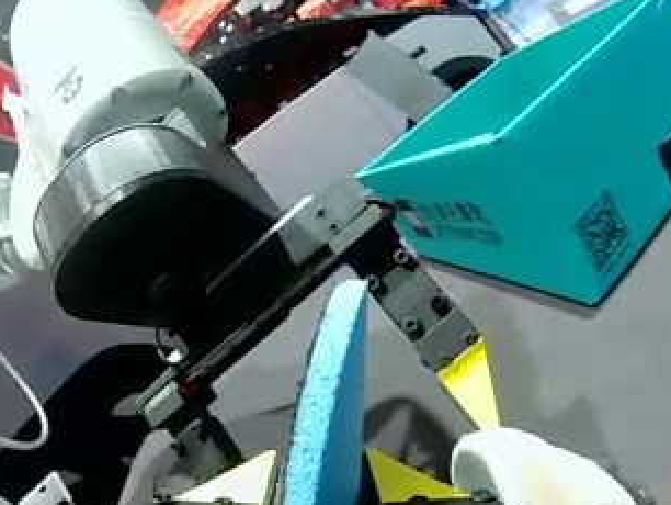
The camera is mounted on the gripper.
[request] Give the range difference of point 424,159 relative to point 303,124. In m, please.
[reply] -2.14
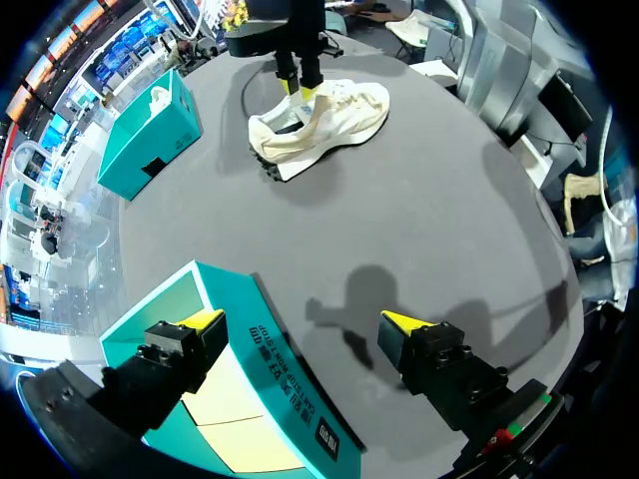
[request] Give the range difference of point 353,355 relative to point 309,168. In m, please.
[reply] -0.09
